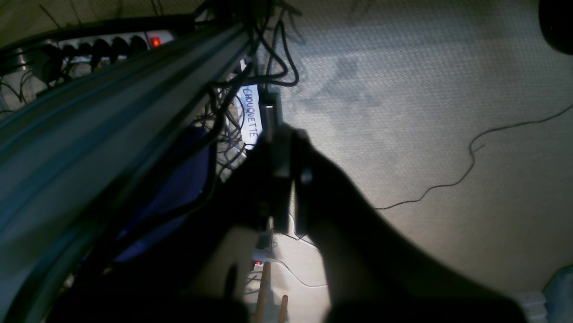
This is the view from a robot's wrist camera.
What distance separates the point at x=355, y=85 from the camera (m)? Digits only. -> 0.636
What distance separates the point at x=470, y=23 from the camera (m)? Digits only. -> 0.550
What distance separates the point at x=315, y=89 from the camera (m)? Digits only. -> 0.645
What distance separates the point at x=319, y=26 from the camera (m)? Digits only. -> 0.565
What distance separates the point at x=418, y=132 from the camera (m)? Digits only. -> 0.698
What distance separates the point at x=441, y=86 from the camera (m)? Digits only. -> 0.629
